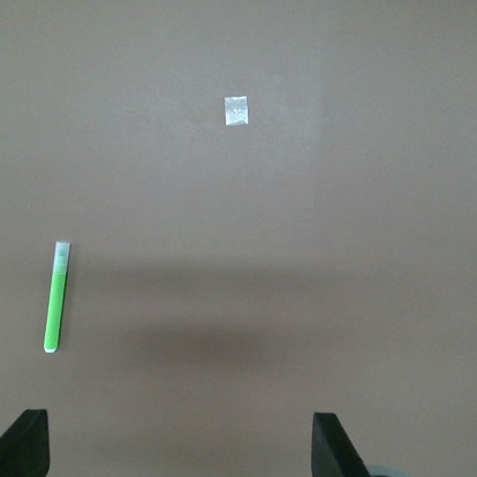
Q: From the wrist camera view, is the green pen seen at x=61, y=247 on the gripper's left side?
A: yes
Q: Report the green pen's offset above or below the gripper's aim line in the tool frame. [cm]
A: up: 3.8 centimeters
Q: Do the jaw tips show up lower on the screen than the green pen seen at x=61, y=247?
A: yes
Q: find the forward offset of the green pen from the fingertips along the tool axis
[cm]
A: about 35.1 centimeters
